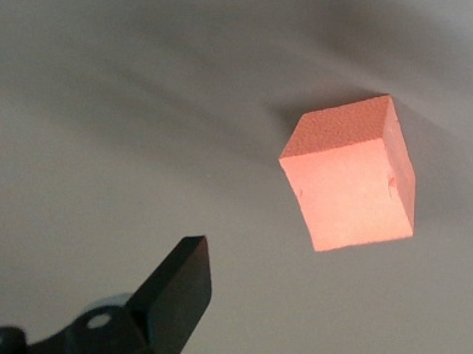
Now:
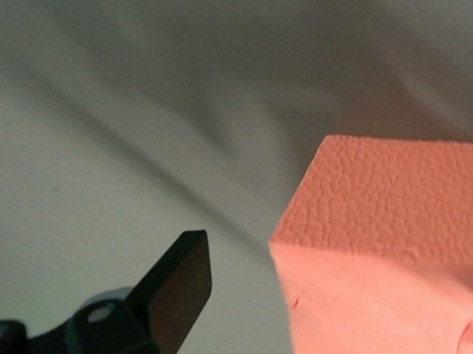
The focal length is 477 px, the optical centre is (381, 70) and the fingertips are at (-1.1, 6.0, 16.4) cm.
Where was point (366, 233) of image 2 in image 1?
[328, 143]
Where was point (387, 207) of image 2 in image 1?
[338, 131]
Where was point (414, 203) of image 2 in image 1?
[352, 126]
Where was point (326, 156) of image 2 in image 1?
[304, 122]
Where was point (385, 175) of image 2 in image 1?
[337, 120]
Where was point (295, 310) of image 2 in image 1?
[301, 197]
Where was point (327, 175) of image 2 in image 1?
[305, 128]
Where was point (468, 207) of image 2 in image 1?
[380, 120]
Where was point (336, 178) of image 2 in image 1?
[310, 129]
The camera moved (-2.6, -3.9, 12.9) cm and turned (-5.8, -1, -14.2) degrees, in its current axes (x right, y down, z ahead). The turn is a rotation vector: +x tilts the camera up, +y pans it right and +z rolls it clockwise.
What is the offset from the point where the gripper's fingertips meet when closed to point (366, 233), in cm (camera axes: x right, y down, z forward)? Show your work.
Same point in image 1: (328, 143)
Lens distortion: small
Corrected for the turn = (328, 143) rotated by (5.8, 1, 14.2) degrees = (327, 81)
Disparity in y = 81 − 233 = -152 px
Pixels from centre = 81 − 70 = 11 px
Depth = (focal length × move down − pixels from centre × move ahead) ÷ disparity = (477 × (-3.9) − 11 × 12.9) ÷ (-152) = (-1860.3 − 141.9) ÷ (-152) = -2002.2 ÷ (-152) = 13.2 cm
Right of the camera = (x − centre x) × depth ÷ focal length = (366 − 381) × 13.2 ÷ 477 = -0.4 cm
Down from the camera = (y − centre y) × depth ÷ focal length = (233 − 70) × 13.2 ÷ 477 = 4.5 cm
From the fingertips = (right, down, depth) − fingertips = (-0.4, 4.5, 13.2) − (-1.1, 6.0, 16.4) = (0.7, -1.5, -3.2) cm
Between the fingers? maybe
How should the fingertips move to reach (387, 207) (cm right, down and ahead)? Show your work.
Same point in image 1: (338, 131)
Lens distortion: small
Corrected for the turn = (338, 131) rotated by (5.8, 1, 14.2) degrees = (339, 72)
Disparity in y = 72 − 207 = -135 px
Pixels from centre = 72 − 70 = 2 px
Depth = (focal length × move down − pixels from centre × move ahead) ÷ disparity = (477 × (-3.9) − 2 × 12.9) ÷ (-135) = (-1860.3 − 25.8) ÷ (-135) = -1886.1 ÷ (-135) = 14.0 cm
Right of the camera = (x − centre x) × depth ÷ focal length = (387 − 381) × 14.0 ÷ 477 = 0.2 cm
Down from the camera = (y − centre y) × depth ÷ focal length = (207 − 70) × 14.0 ÷ 477 = 4.0 cm
From the fingertips = (right, down, depth) − fingertips = (0.2, 4.0, 14.0) − (-1.1, 6.0, 16.4) = (1.3, -2.0, -2.4) cm
Between the fingers? no
